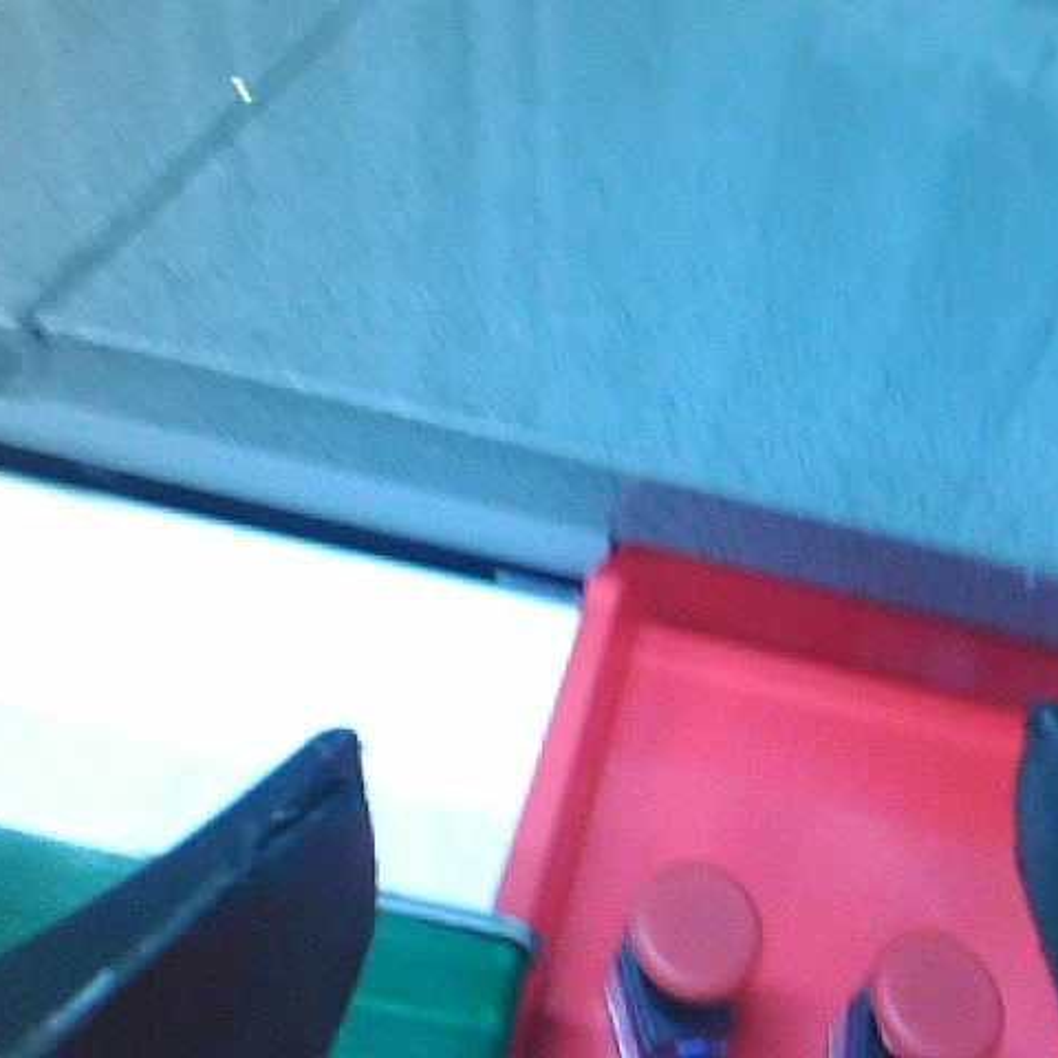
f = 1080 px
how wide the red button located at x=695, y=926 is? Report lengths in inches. 1.4 inches
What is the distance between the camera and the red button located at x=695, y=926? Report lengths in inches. 12.0 inches
